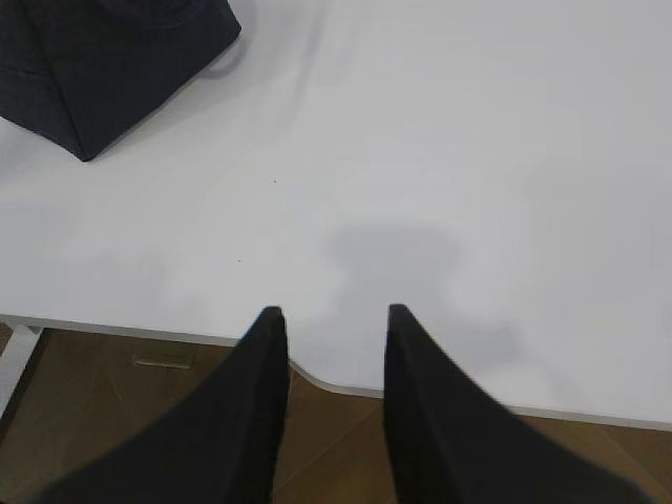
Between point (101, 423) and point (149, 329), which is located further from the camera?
point (101, 423)

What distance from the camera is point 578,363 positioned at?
0.35 metres

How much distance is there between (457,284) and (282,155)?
0.20m

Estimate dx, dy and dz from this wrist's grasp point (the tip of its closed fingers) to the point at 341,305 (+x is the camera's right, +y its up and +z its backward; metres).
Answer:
(0.004, -0.028, -0.262)

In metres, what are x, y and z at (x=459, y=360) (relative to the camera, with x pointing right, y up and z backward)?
(0.084, -0.088, -0.357)

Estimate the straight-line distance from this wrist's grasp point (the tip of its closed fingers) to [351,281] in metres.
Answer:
0.27

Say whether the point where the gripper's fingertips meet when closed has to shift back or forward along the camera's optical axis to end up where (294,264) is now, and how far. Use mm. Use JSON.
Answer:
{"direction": "forward", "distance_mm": 282}

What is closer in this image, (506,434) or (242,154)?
(506,434)

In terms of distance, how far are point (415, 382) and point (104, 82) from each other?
0.43 metres

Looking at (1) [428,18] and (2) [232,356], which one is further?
(1) [428,18]

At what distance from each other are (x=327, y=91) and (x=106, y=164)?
0.22 metres

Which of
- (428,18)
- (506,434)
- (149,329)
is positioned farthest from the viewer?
(428,18)

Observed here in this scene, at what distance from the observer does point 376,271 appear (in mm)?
399

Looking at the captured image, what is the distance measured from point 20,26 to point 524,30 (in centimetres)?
48.1

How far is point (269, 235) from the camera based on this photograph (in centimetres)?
41.9

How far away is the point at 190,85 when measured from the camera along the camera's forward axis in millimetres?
525

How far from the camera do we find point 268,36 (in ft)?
1.87

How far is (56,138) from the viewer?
0.46 m

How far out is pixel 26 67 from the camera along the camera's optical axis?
0.39 meters

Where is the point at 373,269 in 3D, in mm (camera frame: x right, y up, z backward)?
(27, -28, -400)

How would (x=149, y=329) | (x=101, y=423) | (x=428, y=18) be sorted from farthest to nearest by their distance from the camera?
1. (x=101, y=423)
2. (x=428, y=18)
3. (x=149, y=329)

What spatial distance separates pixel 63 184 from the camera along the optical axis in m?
0.45

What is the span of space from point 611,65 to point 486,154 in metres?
0.19

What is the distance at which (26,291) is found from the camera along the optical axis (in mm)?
391

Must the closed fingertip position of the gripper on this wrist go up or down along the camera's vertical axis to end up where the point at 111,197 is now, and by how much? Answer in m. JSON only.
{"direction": "up", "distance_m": 0.055}

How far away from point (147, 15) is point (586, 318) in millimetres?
417

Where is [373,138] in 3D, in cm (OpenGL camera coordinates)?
(3.3, 8.9, -48.2)
